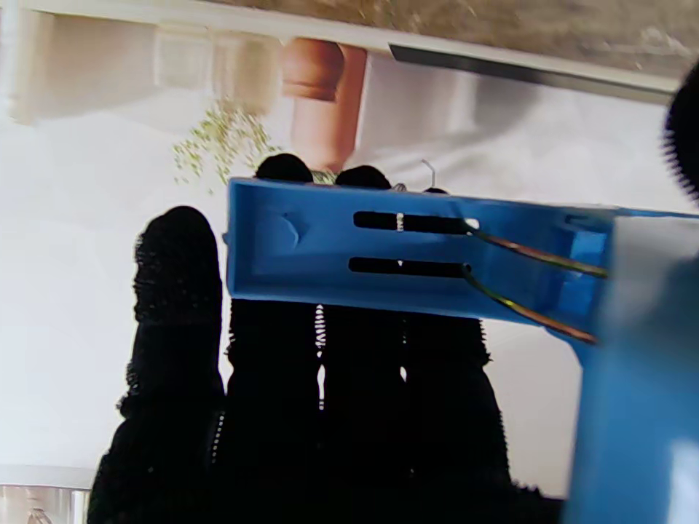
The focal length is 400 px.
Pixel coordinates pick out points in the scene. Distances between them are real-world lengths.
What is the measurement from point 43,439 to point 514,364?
2.269 feet

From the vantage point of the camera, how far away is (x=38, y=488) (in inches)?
23.62

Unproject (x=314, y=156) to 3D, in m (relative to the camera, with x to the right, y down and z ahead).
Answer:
(-0.046, -0.140, 0.530)

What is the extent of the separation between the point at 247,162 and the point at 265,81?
0.352ft

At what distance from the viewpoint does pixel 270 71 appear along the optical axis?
51.7cm

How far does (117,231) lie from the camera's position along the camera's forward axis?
0.555m

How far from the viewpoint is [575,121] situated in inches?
20.39

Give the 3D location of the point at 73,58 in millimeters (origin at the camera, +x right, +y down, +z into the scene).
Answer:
(-358, -264, 521)

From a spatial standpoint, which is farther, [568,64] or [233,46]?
[233,46]

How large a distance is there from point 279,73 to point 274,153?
10.1cm

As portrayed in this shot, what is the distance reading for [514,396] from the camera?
21.74 inches

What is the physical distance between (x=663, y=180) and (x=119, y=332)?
0.780 metres

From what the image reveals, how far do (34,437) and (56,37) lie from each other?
559 mm

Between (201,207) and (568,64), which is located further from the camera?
(201,207)

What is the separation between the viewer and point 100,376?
0.581m

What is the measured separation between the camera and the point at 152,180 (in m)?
0.544

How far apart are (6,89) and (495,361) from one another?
0.755 metres

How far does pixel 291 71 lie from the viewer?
20.26 inches

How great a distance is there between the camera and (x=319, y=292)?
99mm

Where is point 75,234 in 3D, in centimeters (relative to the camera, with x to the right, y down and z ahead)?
(-37.7, -3.8, 55.8)
